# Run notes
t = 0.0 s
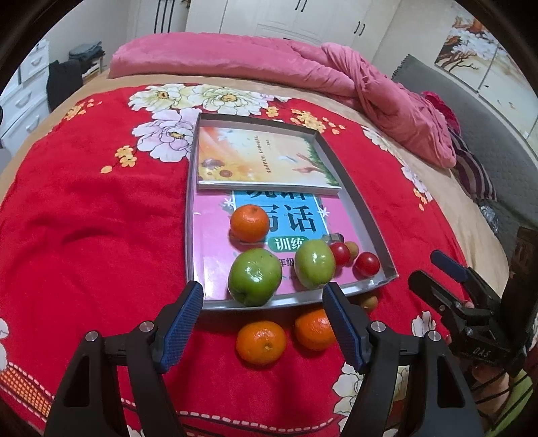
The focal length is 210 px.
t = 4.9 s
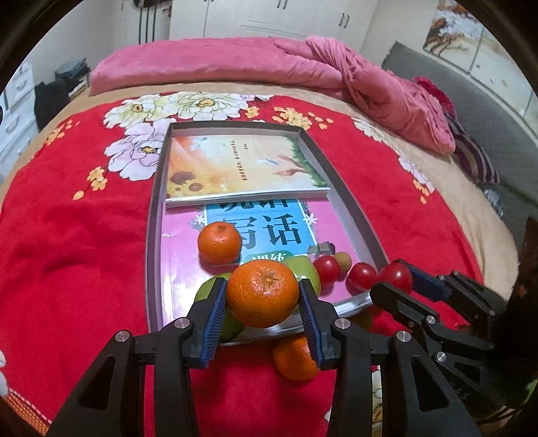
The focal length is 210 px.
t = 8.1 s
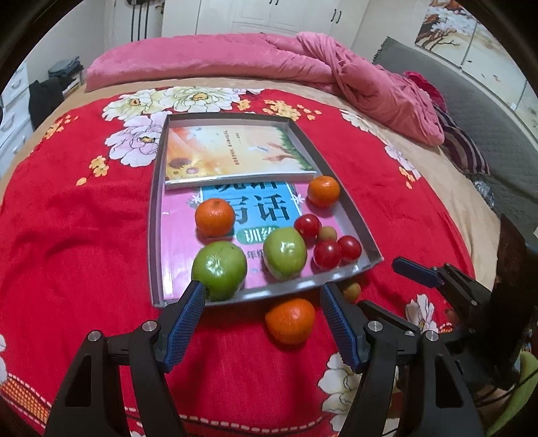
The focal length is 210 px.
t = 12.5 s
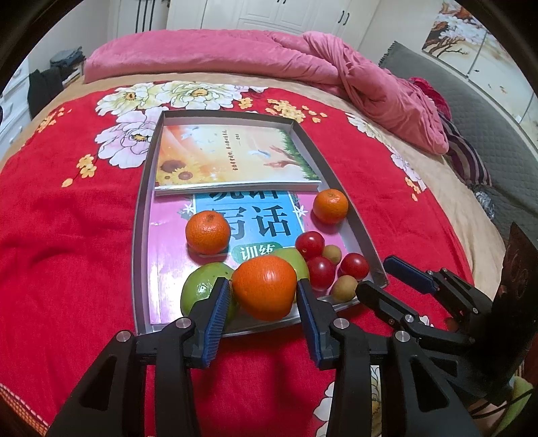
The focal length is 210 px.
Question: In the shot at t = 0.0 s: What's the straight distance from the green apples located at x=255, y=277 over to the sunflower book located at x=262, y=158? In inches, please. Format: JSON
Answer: {"value_in": 7.7}

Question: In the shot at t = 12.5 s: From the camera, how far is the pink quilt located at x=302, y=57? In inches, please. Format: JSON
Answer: {"value_in": 21.2}

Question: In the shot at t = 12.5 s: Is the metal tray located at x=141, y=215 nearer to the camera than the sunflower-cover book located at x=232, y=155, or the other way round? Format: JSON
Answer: {"value": "metal tray"}

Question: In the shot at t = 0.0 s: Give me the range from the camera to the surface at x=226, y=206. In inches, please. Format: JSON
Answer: {"value_in": 9.2}

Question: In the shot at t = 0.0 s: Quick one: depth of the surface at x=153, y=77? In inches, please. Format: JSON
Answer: {"value_in": 17.2}

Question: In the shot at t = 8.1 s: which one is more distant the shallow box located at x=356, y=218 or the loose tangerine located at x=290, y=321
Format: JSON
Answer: {"value": "shallow box"}

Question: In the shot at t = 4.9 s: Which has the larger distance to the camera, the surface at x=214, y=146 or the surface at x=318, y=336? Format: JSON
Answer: {"value": "surface at x=214, y=146"}

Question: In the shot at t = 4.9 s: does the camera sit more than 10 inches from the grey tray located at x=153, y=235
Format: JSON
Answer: {"value": false}

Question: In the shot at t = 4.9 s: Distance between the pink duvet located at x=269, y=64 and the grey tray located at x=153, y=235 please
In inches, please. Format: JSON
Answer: {"value_in": 26.0}

